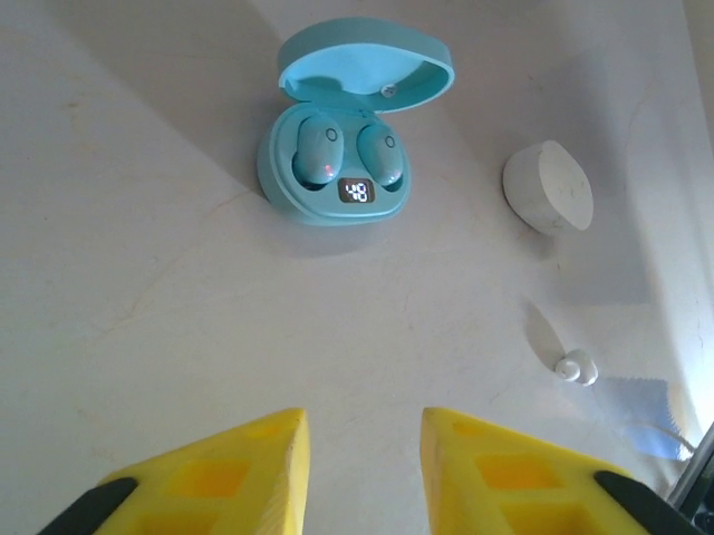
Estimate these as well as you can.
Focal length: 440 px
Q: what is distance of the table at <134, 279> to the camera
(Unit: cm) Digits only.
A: 11.9
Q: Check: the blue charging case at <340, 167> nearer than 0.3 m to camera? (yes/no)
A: yes
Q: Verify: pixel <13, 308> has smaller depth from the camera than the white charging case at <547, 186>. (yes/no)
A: yes
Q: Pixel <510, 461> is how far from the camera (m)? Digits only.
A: 0.070
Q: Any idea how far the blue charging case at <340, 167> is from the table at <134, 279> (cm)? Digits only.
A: 7.1
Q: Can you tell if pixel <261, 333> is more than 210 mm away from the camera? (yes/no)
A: no
